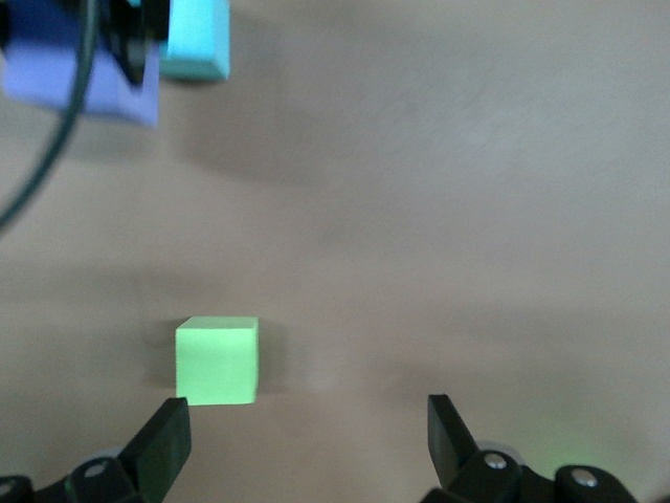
The distance from the fingertips to the green block is 16.8 cm.
